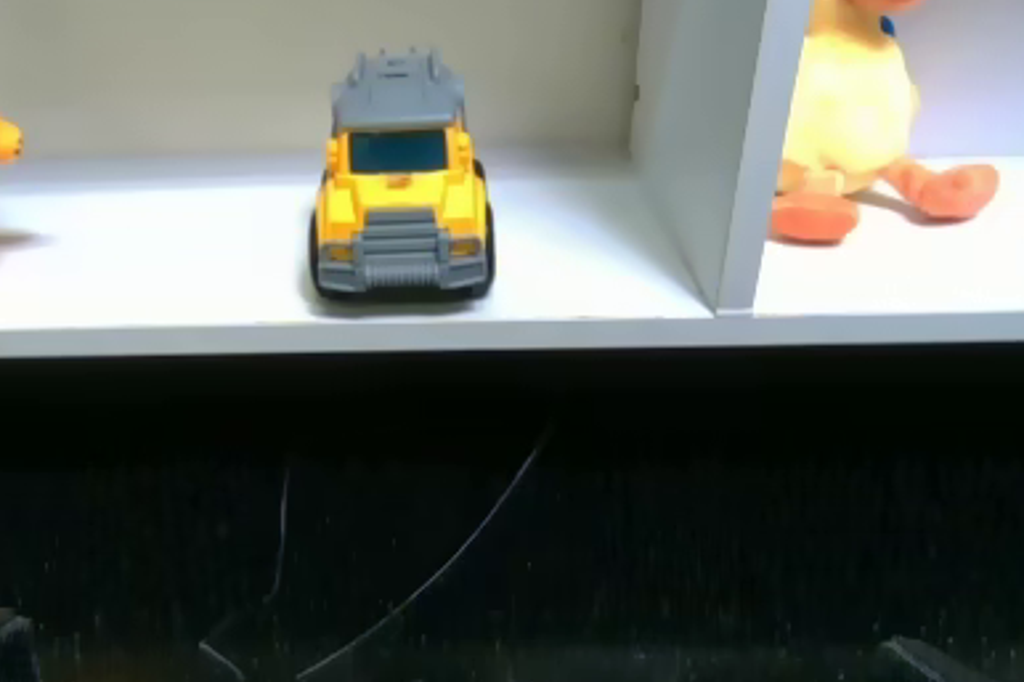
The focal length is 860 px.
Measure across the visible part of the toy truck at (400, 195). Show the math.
Real span ~ 8.4 cm
Edges: (398, 57), (402, 293)
Apparent span = sqrt((402 - 398)**2 + (293 - 57)**2) = 236 px
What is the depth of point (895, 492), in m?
0.349
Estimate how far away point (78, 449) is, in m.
0.403
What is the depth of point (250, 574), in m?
0.329
